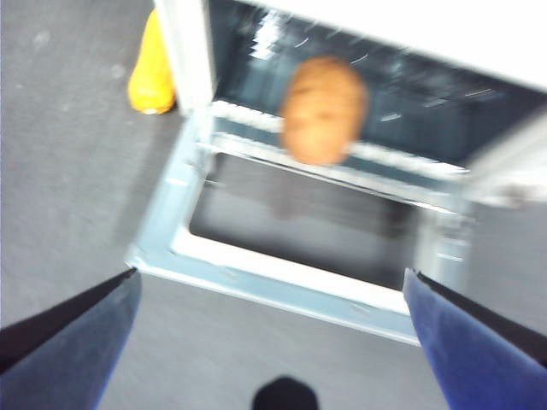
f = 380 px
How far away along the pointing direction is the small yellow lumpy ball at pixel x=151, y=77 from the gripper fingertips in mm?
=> 276 millimeters
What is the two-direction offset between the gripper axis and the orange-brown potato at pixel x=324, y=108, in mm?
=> right 32 millimeters, then up 36 millimeters
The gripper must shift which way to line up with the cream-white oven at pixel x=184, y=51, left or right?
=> left
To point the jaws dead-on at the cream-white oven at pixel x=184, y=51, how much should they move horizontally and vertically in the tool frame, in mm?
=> left 69 millimeters, then up 74 millimeters
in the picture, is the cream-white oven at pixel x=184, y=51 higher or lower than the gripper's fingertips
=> higher
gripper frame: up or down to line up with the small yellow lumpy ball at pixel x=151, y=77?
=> up
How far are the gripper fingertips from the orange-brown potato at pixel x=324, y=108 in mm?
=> 176 millimeters
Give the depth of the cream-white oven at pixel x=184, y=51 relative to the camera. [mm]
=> 281 millimeters
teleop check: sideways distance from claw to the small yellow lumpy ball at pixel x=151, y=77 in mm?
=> left 123 millimeters
